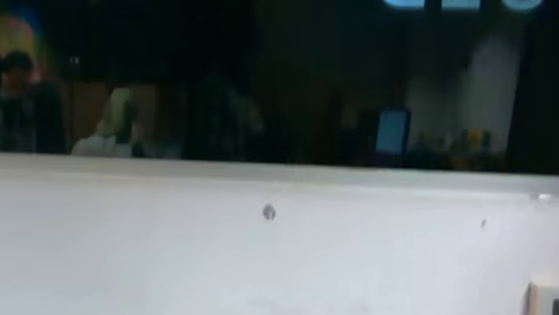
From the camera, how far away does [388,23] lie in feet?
2.426

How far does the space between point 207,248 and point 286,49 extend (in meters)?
0.296

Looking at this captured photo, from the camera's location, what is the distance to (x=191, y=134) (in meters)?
0.743

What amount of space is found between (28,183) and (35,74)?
0.525 feet

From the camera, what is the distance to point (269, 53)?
73.8 cm

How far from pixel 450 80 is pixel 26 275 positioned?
0.658 meters

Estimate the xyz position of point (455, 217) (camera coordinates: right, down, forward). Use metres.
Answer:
(0.225, 0.079, 0.727)

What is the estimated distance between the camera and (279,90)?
2.436 feet

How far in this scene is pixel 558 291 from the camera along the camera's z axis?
719mm

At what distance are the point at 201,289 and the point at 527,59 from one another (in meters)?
0.535

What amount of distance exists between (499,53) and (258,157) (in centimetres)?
34.7

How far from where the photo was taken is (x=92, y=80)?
733mm

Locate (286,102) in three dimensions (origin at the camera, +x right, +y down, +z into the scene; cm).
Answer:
(0.6, -7.7, 74.4)

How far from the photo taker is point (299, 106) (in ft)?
2.443

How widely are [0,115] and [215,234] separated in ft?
1.194

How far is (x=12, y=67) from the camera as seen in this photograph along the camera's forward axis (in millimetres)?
727

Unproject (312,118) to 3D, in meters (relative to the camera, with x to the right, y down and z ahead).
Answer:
(0.042, -0.054, 0.746)

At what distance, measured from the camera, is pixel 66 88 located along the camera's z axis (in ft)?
2.404
